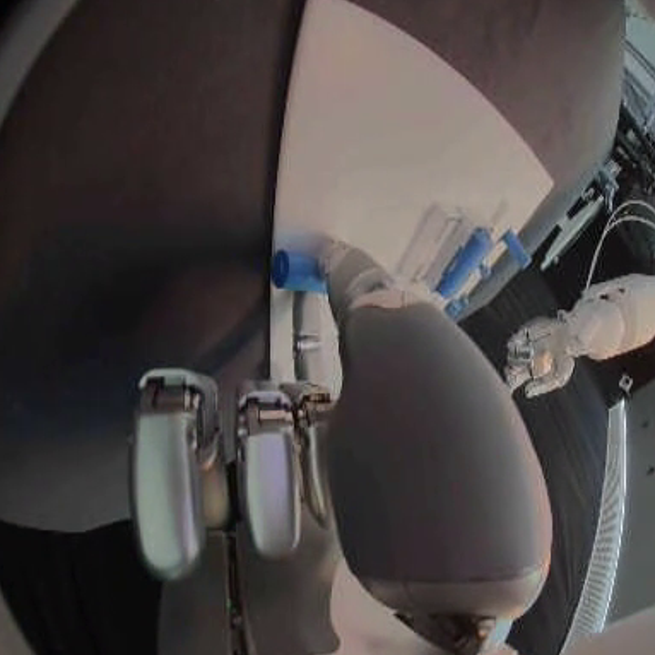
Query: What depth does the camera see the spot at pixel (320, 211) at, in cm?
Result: About 10.4 centimeters from the camera.
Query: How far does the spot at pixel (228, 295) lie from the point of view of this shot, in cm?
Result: The depth is 11.2 centimeters.
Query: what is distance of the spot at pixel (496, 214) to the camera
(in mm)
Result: 186 millimeters from the camera.
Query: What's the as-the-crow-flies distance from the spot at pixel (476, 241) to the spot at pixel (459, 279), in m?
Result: approx 0.036 meters
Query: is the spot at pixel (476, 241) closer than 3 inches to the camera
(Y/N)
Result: N.
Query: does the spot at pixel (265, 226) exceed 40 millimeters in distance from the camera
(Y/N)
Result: Y.
